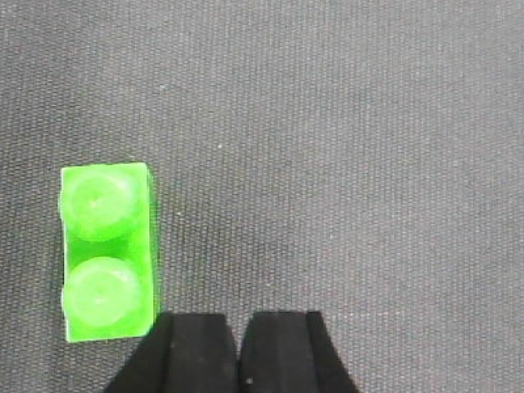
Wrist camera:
**Is the belt at pixel (452,83) or is the bright green two-stud brick at pixel (108,254) the farther one from the camera?**
The belt, it's more distant.

**the bright green two-stud brick at pixel (108,254), width
Round it.**
About 3 cm.

**how far the bright green two-stud brick at pixel (108,254) from the belt at pixel (452,83)
Round it.**
Best guess: 16 cm.

**What would a ruler say the bright green two-stud brick at pixel (108,254) is, lengthwise? Round it.**
Estimated 6 cm.

